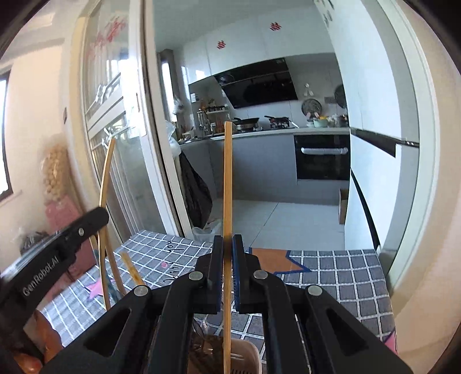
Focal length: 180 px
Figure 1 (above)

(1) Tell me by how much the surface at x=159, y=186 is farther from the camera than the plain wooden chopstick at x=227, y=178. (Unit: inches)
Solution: The surface at x=159, y=186 sits 15.1 in further back.
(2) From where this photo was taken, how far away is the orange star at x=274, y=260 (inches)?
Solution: That's 14.8 in.
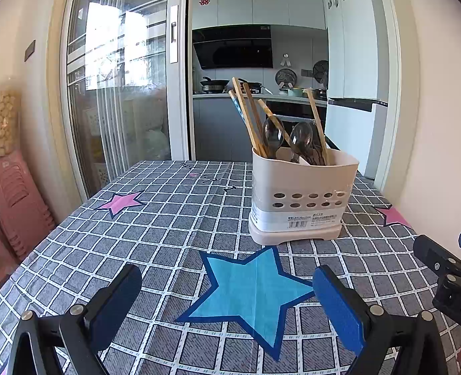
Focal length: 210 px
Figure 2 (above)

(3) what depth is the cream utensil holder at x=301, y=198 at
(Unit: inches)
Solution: The depth is 10.4 in.
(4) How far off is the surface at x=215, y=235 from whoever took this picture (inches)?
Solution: Approximately 12.4 in.
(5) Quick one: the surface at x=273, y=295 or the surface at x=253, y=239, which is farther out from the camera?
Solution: The farther one is the surface at x=253, y=239.
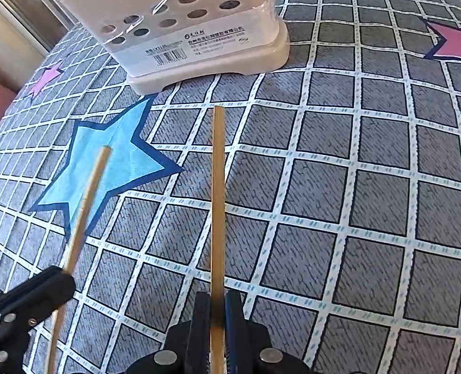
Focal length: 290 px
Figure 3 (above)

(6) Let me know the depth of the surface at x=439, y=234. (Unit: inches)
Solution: Depth: 5.0 in.
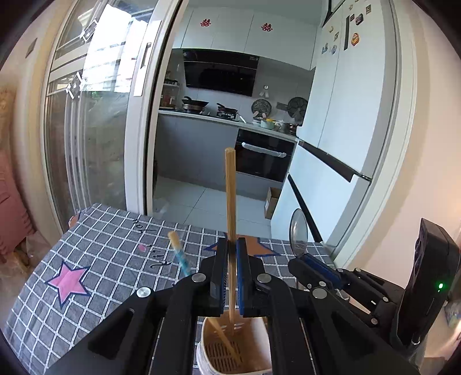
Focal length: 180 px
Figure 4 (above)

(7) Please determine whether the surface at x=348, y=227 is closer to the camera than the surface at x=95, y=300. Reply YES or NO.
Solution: NO
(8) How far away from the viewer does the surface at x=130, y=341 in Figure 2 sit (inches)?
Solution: Looks like 5.8 in.
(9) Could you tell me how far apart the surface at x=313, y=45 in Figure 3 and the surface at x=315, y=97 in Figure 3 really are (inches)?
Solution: Close to 2.7 in.
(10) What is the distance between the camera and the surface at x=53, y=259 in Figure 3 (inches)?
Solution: About 8.0 in from the camera.
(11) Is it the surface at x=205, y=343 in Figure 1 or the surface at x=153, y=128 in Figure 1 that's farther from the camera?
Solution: The surface at x=153, y=128 in Figure 1 is farther.
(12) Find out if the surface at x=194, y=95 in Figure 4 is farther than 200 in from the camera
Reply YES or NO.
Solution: NO
